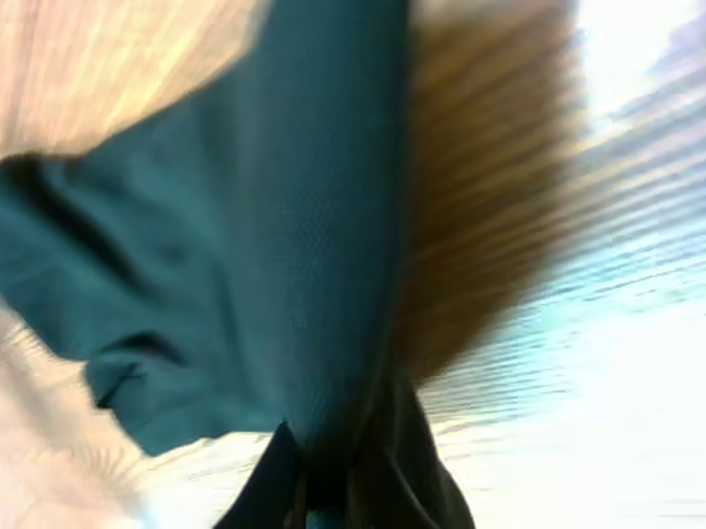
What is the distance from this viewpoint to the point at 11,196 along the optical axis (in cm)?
27.6

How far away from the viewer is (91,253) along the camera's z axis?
0.271 m

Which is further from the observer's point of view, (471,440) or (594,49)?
(471,440)

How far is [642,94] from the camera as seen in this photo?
12.5 cm

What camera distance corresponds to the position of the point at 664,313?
15.0 centimetres

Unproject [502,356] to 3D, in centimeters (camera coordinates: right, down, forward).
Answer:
(5.7, 3.6, 18.8)

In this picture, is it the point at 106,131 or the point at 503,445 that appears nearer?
the point at 503,445

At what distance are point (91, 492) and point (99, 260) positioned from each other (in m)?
0.559

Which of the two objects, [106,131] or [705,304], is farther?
[106,131]

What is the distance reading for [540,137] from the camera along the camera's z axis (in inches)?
5.59

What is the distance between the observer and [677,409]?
163mm

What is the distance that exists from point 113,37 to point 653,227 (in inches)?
8.77

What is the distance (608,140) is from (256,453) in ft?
0.973

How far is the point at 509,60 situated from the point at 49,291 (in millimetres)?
310

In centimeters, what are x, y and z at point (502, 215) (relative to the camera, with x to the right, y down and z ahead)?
(4.9, -1.6, 16.0)

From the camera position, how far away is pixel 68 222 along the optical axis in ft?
0.895

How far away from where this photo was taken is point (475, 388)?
0.203 metres
